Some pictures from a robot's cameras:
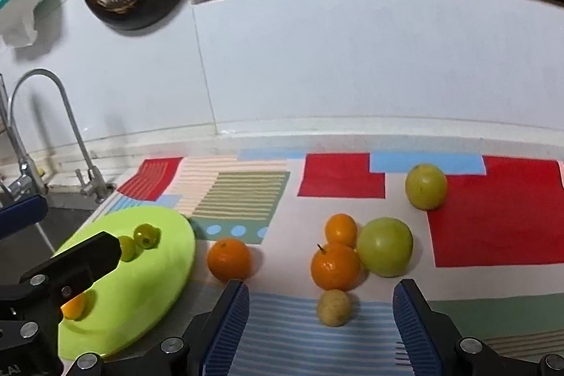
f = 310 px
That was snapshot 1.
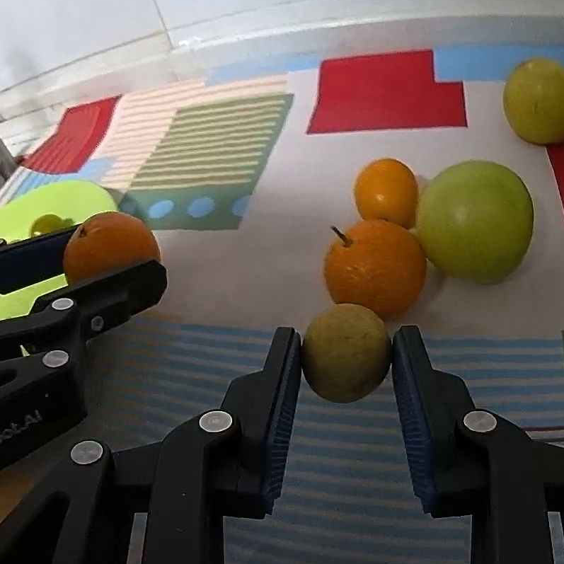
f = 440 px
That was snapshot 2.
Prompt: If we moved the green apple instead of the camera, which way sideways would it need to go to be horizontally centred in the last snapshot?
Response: left

